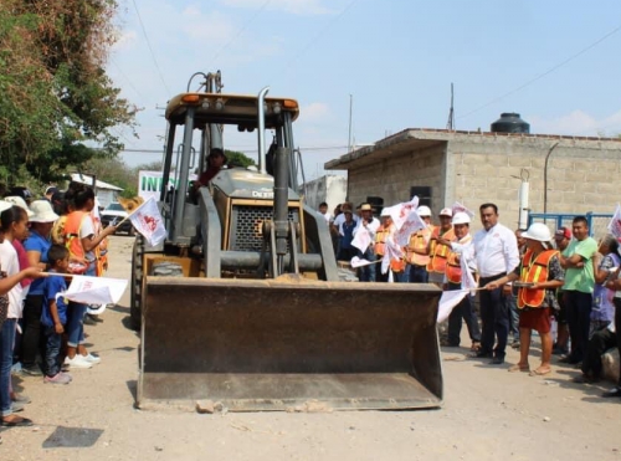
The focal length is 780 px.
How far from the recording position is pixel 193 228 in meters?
8.79

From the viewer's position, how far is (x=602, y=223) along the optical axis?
1589 cm

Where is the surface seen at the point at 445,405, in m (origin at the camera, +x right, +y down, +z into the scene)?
(1.10, 1.44, 6.45)

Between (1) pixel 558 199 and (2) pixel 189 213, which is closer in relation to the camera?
(2) pixel 189 213

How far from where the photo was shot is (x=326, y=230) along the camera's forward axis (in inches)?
300

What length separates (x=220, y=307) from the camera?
6261mm

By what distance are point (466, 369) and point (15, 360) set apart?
464cm

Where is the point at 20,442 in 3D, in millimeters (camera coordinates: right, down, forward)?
(-1963, 1438, 5229)

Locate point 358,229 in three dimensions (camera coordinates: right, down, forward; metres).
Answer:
(0.84, -0.02, 13.71)

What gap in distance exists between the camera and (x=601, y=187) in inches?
621

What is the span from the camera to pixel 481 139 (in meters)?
15.2

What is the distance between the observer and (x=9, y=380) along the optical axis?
5.62 m

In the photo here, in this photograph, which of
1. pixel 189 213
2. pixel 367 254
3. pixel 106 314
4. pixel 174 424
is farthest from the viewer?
pixel 367 254

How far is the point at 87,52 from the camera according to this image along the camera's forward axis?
38.0ft

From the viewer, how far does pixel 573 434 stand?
6.09m

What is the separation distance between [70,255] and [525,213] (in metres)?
8.60

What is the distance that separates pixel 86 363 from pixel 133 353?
0.77 metres

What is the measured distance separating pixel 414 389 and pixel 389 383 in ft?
0.69

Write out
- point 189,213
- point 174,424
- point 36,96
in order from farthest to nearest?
point 189,213 → point 36,96 → point 174,424

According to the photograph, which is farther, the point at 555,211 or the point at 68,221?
the point at 555,211

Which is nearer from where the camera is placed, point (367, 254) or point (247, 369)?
point (247, 369)

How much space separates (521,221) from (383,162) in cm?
657

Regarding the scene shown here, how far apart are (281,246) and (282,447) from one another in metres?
2.20
